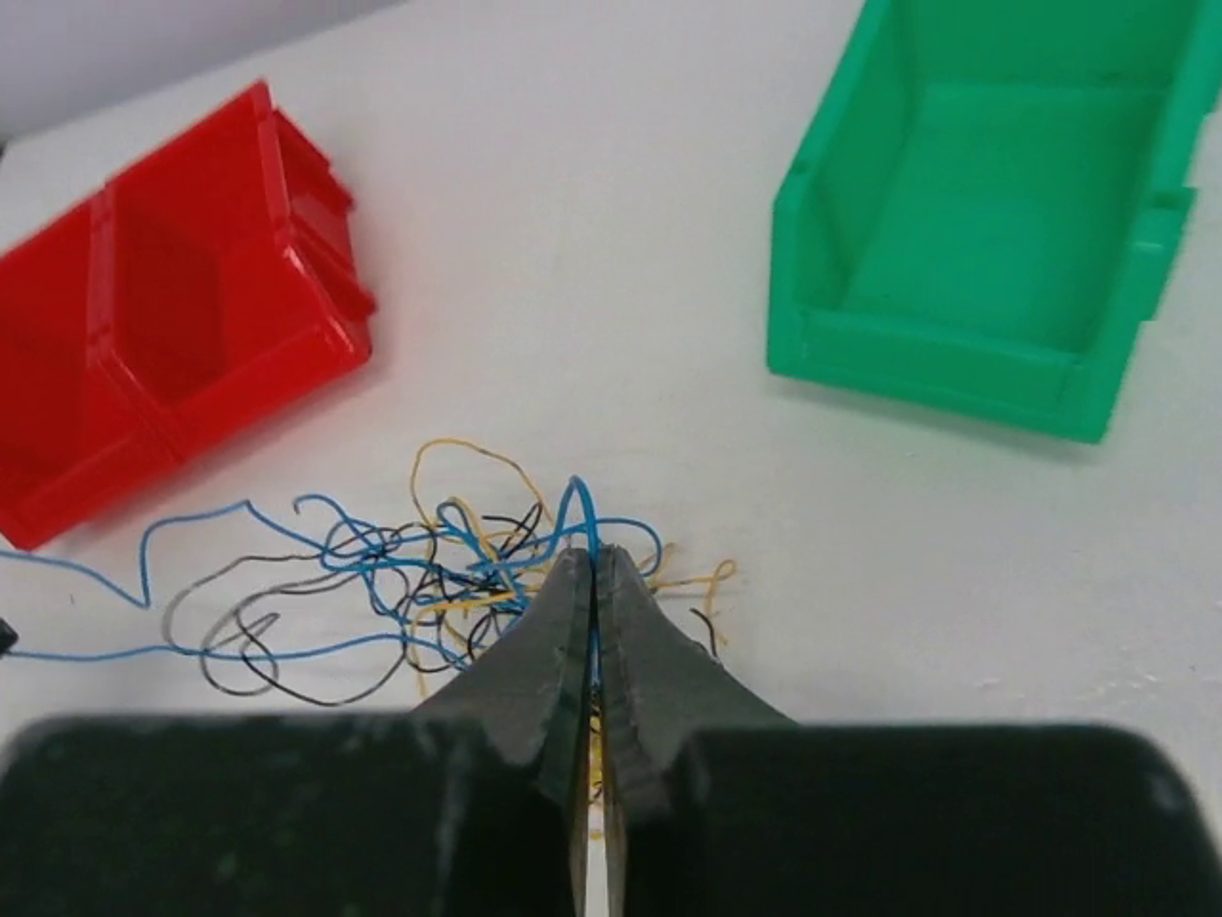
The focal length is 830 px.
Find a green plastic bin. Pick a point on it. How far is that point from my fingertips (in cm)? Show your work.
Where the fingertips would meet: at (595, 564), depth ≈ 14.9 cm
Green plastic bin: at (986, 195), depth ≈ 34.7 cm
Ahead = object depth - fingertip depth = 34.7 - 14.9 = 19.8 cm
Right of the fingertips ≈ 16.4 cm
Down from the fingertips ≈ -13.2 cm
Total distance = sqrt(ahead^2 + right^2 + down^2) = sqrt(19.8^2 + 16.4^2 + (-13.2)^2) = 28.9 cm
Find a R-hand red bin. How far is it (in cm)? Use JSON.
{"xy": [170, 314], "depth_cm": 47.1}
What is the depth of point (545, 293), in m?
0.425
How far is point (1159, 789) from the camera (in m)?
0.031
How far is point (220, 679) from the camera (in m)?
0.408
